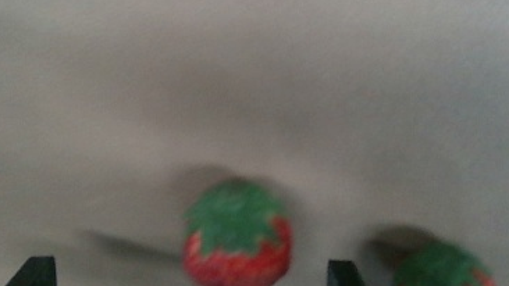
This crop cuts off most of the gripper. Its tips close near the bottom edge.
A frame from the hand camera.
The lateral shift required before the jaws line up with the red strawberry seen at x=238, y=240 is 0.013 m right.
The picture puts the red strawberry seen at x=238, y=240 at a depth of 0.144 m.
